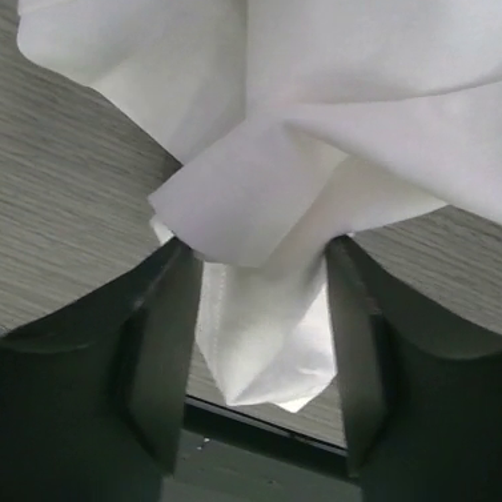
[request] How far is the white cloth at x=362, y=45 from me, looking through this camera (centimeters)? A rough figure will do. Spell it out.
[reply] Thirteen centimetres
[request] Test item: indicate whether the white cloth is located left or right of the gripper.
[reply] Right
